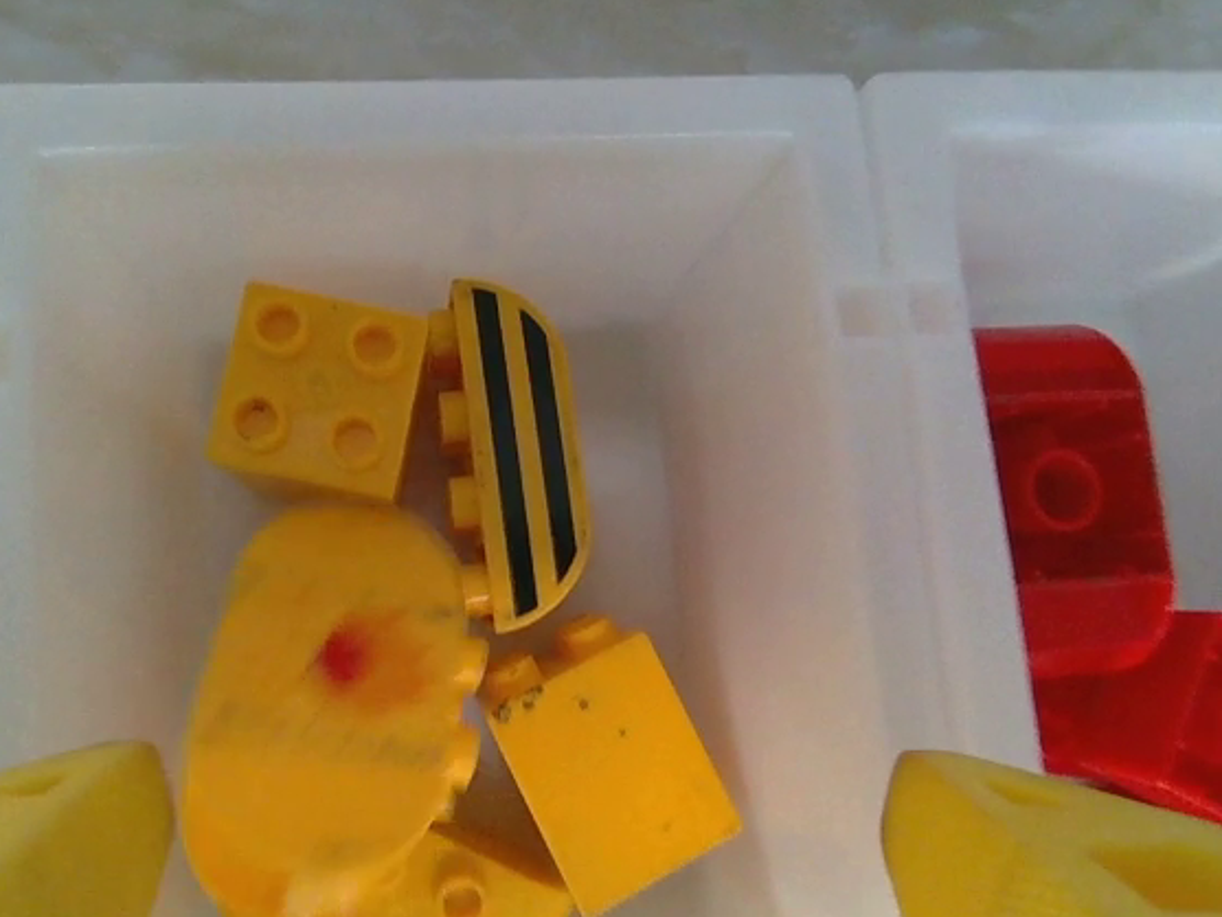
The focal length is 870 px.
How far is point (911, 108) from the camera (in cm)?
12.0
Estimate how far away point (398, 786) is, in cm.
13.6
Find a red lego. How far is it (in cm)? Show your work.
Pixel: (1067, 415)
Edges: (1052, 328), (1110, 670)
Apparent size = sqrt((1110 - 1052)^2 + (670 - 328)^2) = 347 px
Actual size: about 5.8 cm
Distance = focal length * actual size / apparent size = 870 * 5.8 / 347 = 14.5 cm
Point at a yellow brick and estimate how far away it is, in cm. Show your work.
Pixel: (317, 402)
Edges: (298, 489), (339, 300)
Apparent size = sqrt((339 - 298)^2 + (489 - 300)^2) = 193 px
Actual size: about 3.2 cm
Distance = focal length * actual size / apparent size = 870 * 3.2 / 193 = 14.4 cm
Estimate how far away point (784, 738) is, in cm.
13.3
